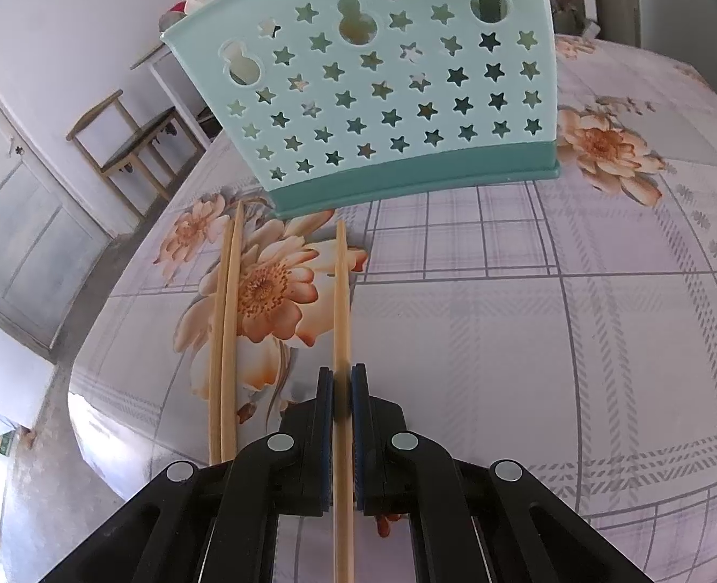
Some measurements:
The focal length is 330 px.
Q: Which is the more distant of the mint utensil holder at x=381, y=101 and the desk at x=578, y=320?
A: I think the mint utensil holder.
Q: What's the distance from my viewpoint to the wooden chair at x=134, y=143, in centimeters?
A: The depth is 110.3 cm.
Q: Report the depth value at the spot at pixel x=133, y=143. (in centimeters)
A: It's 112.2 cm away.
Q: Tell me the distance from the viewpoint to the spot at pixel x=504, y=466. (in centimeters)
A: Its depth is about 6.5 cm.
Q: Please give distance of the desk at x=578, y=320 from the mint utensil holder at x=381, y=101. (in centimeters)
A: Estimated: 12.8 cm.
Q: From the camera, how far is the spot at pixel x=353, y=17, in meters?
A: It's roughly 0.102 m from the lens.
